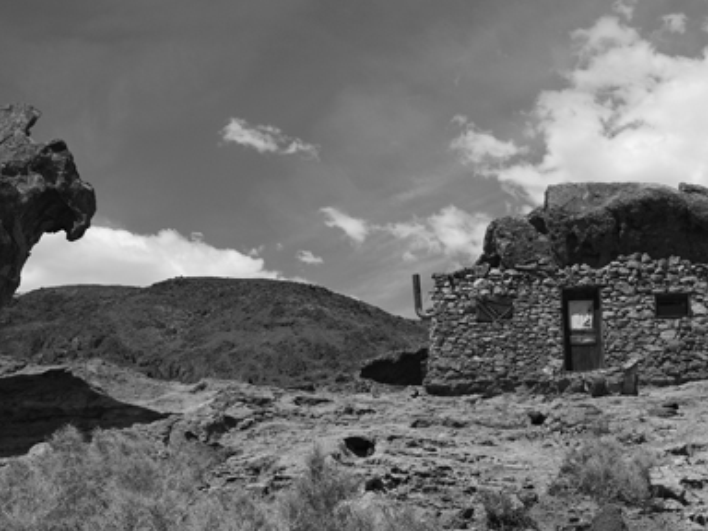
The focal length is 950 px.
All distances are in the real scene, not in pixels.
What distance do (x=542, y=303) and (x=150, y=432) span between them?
6648 millimetres

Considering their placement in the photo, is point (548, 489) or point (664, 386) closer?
point (548, 489)

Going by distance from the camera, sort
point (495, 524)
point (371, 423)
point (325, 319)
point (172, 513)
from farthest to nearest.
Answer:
1. point (325, 319)
2. point (371, 423)
3. point (495, 524)
4. point (172, 513)

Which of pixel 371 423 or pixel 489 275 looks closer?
pixel 371 423

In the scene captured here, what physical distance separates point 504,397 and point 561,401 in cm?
115

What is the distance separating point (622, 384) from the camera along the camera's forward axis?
14864 mm

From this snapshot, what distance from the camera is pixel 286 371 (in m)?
39.4

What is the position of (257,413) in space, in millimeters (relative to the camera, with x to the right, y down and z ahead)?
(-1425, 2202, 14159)

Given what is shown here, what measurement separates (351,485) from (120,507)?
262cm

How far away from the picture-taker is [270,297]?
56.9m

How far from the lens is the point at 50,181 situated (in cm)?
1628

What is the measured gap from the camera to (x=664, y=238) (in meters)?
16.9

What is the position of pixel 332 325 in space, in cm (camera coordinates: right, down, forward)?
(-110, 319, 5057)

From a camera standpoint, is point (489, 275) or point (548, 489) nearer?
point (548, 489)

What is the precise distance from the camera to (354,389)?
63.8ft

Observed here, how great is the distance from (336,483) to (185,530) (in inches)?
136

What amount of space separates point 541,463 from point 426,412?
320 cm

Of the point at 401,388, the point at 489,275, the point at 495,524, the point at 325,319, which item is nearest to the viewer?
the point at 495,524

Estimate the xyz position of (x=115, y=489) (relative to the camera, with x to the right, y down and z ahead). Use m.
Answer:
(-2.21, 2.08, 8.92)

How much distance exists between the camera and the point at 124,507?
7595 mm

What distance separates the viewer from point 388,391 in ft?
59.9

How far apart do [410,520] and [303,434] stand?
5.62 metres

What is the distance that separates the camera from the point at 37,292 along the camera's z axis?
198 feet
